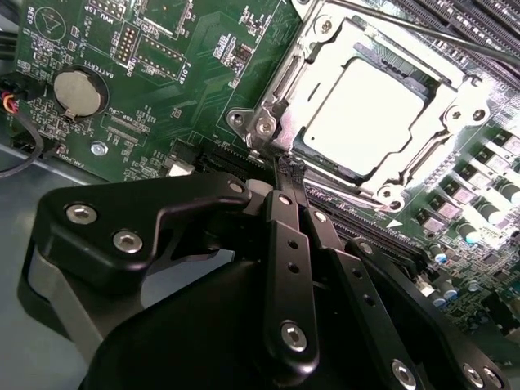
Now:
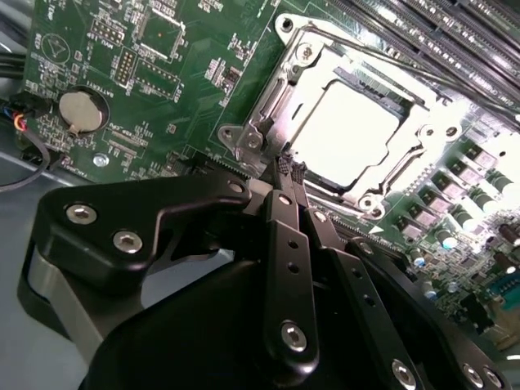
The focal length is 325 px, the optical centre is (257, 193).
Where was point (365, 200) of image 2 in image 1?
[384, 191]
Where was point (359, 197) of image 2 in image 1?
[378, 188]
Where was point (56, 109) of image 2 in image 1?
[51, 92]
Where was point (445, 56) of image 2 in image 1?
[475, 30]
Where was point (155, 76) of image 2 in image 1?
[159, 54]
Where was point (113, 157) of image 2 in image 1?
[112, 145]
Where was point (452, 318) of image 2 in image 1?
[472, 319]
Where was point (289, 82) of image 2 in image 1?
[306, 60]
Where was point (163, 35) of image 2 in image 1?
[168, 8]
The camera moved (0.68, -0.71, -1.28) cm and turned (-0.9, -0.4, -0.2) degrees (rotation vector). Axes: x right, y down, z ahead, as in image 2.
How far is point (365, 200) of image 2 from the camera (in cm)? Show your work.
Same point in image 1: (384, 191)
Lens distortion: small
Corrected for the turn = (384, 191) rotated by (0.9, 0.4, 0.2) degrees = (387, 186)
Parallax in x = 387 - 365 = 22 px
Pixels from centre = 387 - 257 = 130 px
Depth = (focal length * move right - pixels from centre * move ahead) / parallax = (325 * 0.68 - 130 * (-1.28)) / 22 = (221 - (-166.4)) / 22 = 387.4 / 22 = 17.6 cm
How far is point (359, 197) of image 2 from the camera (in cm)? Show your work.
Same point in image 1: (378, 188)
Lens distortion: small
Corrected for the turn = (378, 188) rotated by (0.9, 0.4, 0.2) degrees = (381, 183)
Parallax in x = 381 - 359 = 22 px
Pixels from centre = 381 - 257 = 124 px
Depth = (focal length * move right - pixels from centre * move ahead) / parallax = (325 * 0.68 - 124 * (-1.28)) / 22 = (221 - (-158.72)) / 22 = 379.72 / 22 = 17.3 cm
